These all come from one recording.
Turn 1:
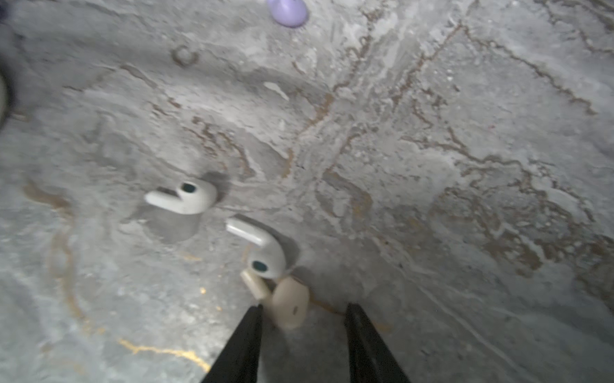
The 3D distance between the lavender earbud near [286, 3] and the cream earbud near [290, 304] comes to 0.127 m.
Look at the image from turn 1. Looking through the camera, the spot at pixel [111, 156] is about 0.110 m away.
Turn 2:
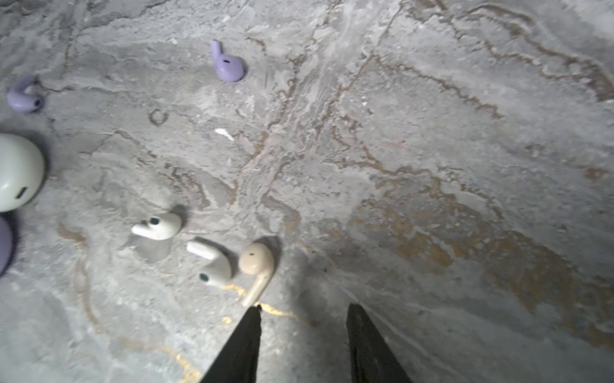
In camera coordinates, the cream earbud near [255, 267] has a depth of 0.119 m.
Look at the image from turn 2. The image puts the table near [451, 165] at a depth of 0.118 m.
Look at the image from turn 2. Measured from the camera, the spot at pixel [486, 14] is 0.127 m away.
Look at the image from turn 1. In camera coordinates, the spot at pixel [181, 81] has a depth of 0.115 m.
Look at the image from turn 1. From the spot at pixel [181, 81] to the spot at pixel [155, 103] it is 0.016 m.
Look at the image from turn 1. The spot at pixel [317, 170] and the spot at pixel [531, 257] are 0.100 m apart.
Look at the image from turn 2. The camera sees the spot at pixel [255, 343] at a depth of 0.084 m.
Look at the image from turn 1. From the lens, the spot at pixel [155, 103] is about 0.114 m away.
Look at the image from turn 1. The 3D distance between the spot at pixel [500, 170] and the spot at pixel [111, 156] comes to 0.185 m.
